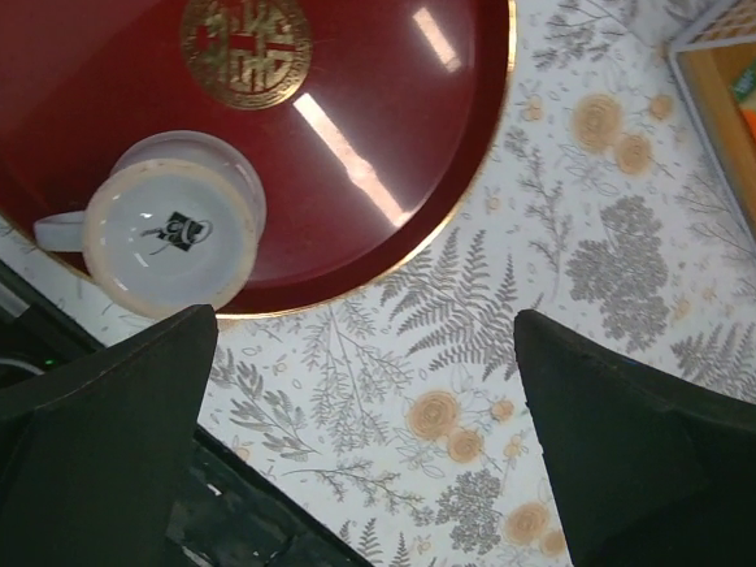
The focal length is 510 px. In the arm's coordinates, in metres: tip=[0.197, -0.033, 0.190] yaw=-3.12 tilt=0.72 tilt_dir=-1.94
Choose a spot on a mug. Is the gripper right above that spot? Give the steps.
Mug: at (168, 234)
Where the gripper would land: (278, 230)
Error right in the picture ≈ -0.057 m
Error up in the picture ≈ 0.015 m
Picture right, in the arm's axes = (cos(yaw), sin(yaw)) = (cos(-3.12), sin(-3.12)) = (-1.000, -0.022)
Picture up, in the arm's axes = (-sin(yaw), cos(yaw)) = (0.022, -1.000)
Move = error right · picture right + error up · picture up = -0.057 · (-1.000, -0.022) + 0.015 · (0.022, -1.000) = (0.057, -0.014) m
New position = tip + move = (0.197, -0.033) + (0.057, -0.014) = (0.254, -0.047) m
Length of the move = √(0.057² + (-0.014)²) = 0.059 m
Lined up (within 0.02 m)? 0.059 ≥ 0.02, so no
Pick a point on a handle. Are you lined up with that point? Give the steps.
Handle: at (59, 234)
Where the gripper would land: (278, 230)
Error right in the picture ≈ -0.106 m
Error up in the picture ≈ 0.011 m
Picture right, in the arm's axes = (cos(yaw), sin(yaw)) = (cos(-3.12), sin(-3.12)) = (-1.000, -0.022)
Picture up, in the arm's axes = (-sin(yaw), cos(yaw)) = (0.022, -1.000)
Move = error right · picture right + error up · picture up = -0.106 · (-1.000, -0.022) + 0.011 · (0.022, -1.000) = (0.106, -0.009) m
New position = tip + move = (0.197, -0.033) + (0.106, -0.009) = (0.303, -0.042) m
Length of the move = √(0.106² + (-0.009)²) = 0.106 m
Lined up (within 0.02 m)? 0.106 ≥ 0.02, so no
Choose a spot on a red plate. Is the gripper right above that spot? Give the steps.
Red plate: at (353, 65)
Where the gripper would land: (278, 230)
Error right in the picture ≈ 0.047 m
Error up in the picture ≈ 0.096 m
Picture right, in the arm's axes = (cos(yaw), sin(yaw)) = (cos(-3.12), sin(-3.12)) = (-1.000, -0.022)
Picture up, in the arm's axes = (-sin(yaw), cos(yaw)) = (0.022, -1.000)
Move = error right · picture right + error up · picture up = 0.047 · (-1.000, -0.022) + 0.096 · (0.022, -1.000) = (-0.045, -0.097) m
New position = tip + move = (0.197, -0.033) + (-0.045, -0.097) = (0.152, -0.130) m
Length of the move = √((-0.045)² + (-0.097)²) = 0.107 m
Lined up (within 0.02 m)? 0.107 ≥ 0.02, so no
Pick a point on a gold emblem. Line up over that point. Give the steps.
Gold emblem: at (246, 40)
Where the gripper would land: (278, 230)
Error right in the picture ≈ -0.014 m
Error up in the picture ≈ 0.106 m
Picture right, in the arm's axes = (cos(yaw), sin(yaw)) = (cos(-3.12), sin(-3.12)) = (-1.000, -0.022)
Picture up, in the arm's axes = (-sin(yaw), cos(yaw)) = (0.022, -1.000)
Move = error right · picture right + error up · picture up = -0.014 · (-1.000, -0.022) + 0.106 · (0.022, -1.000) = (0.016, -0.106) m
New position = tip + move = (0.197, -0.033) + (0.016, -0.106) = (0.213, -0.139) m
Length of the move = √(0.016² + (-0.106)²) = 0.107 m
Lined up before moving (within 0.02 m)? 0.107 ≥ 0.02, so no
